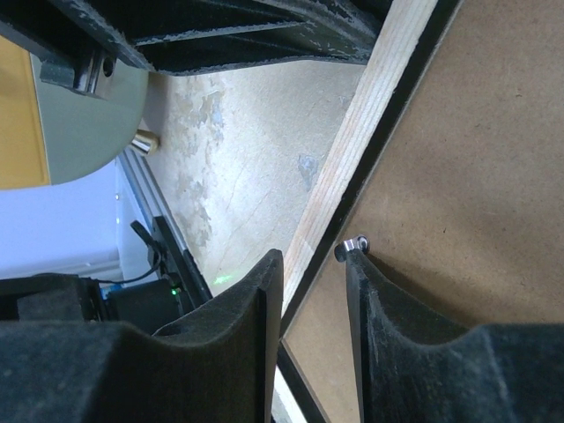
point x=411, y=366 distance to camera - 4.8 cm.
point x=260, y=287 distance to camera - 10.2 cm.
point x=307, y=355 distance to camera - 19.7 cm.
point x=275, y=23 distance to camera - 11.1 cm.
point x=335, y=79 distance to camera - 16.2 cm.
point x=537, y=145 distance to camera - 8.8 cm.
